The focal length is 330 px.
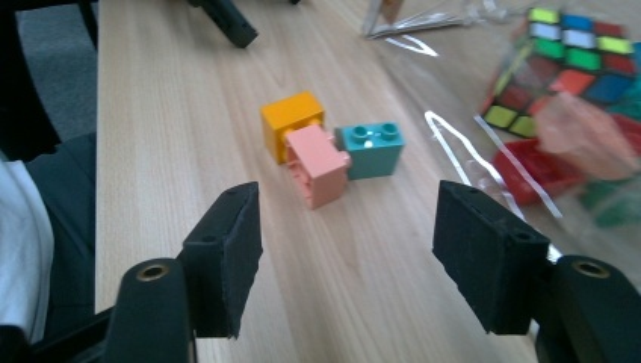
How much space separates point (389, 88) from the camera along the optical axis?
0.793ft

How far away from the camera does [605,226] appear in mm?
185

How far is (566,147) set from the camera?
0.539 feet

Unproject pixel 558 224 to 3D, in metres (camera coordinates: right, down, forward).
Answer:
(0.135, 0.024, 0.184)

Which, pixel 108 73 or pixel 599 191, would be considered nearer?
pixel 599 191

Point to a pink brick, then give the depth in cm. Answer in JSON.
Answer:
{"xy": [318, 164], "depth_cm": 16.2}

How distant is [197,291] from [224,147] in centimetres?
14.6

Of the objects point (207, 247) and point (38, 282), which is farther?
point (38, 282)

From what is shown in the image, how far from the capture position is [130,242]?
0.552ft

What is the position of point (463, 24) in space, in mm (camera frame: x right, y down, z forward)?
(129, -141, 293)

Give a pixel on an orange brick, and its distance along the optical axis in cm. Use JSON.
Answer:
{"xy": [292, 120], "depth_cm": 17.8}

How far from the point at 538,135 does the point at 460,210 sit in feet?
0.434

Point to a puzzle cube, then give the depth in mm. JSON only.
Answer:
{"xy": [563, 64], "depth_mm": 174}

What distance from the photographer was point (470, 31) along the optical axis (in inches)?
11.35

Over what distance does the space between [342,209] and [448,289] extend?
0.221ft

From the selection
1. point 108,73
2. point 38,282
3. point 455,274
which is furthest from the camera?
point 108,73

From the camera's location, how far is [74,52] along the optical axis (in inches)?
49.16

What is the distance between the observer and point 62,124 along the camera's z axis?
1.047m

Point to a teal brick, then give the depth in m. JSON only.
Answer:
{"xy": [369, 150], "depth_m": 0.176}

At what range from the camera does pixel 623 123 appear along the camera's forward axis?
18.9 cm

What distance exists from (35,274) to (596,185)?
33.1 centimetres
